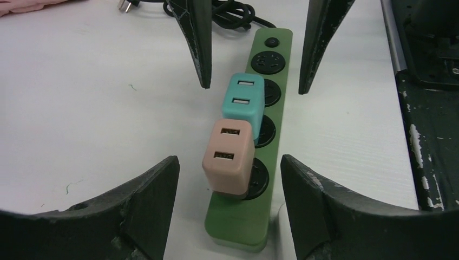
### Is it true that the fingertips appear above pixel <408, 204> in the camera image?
yes

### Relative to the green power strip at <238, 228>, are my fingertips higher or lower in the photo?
higher

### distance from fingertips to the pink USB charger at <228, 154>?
0.7 centimeters

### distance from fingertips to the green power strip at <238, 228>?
5.1 centimeters

